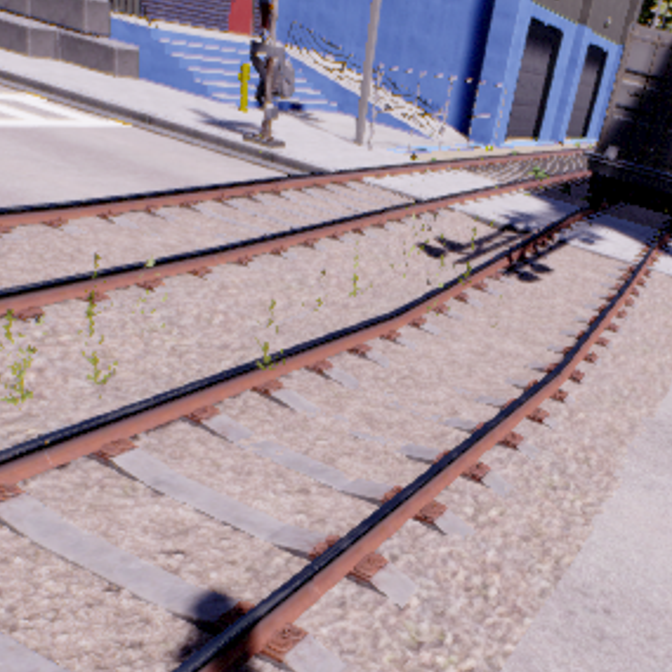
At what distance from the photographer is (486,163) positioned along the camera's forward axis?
24100 mm

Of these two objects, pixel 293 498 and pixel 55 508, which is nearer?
pixel 55 508

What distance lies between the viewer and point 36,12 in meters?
26.0

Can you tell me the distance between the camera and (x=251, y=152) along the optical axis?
18.8 metres

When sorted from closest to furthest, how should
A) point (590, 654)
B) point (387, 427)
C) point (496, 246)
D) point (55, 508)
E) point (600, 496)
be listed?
point (590, 654), point (55, 508), point (600, 496), point (387, 427), point (496, 246)

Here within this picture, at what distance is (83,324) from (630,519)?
5.41 meters

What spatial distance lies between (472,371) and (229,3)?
1064 inches

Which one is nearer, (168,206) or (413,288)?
(413,288)

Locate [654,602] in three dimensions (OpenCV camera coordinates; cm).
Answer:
(231, 192, 495)

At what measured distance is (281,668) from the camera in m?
3.83

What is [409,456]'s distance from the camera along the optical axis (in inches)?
249

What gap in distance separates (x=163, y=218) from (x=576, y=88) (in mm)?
31820

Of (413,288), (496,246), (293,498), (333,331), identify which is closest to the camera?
(293,498)

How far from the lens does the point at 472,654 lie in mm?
4191

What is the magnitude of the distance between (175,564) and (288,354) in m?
3.13

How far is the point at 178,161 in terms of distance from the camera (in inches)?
670

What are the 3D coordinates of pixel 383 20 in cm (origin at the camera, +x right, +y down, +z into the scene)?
(220, -1162, 3215)

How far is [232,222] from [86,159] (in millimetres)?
4384

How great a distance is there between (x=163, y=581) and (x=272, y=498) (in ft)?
3.86

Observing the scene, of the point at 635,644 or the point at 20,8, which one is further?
the point at 20,8

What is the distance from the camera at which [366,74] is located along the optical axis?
71.6ft

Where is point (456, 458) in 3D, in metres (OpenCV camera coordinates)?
(0.96, 0.98, 5.91)

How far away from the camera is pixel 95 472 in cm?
548
